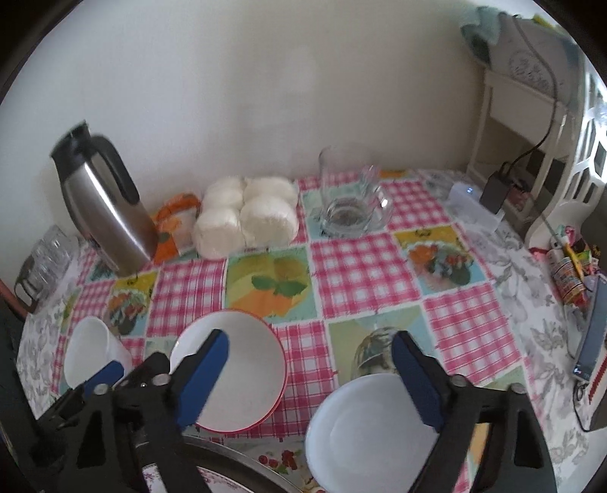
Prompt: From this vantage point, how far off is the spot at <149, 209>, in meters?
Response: Around 0.462 meters.

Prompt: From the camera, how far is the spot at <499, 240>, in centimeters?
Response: Around 31.2 centimeters.

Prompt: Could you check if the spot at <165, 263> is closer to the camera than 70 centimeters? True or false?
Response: True.

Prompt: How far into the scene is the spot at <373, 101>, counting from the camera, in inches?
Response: Around 14.2 inches.

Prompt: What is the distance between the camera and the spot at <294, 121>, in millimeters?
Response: Around 386 millimeters.

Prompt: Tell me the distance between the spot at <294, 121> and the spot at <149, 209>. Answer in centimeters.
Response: Around 39.3 centimeters.

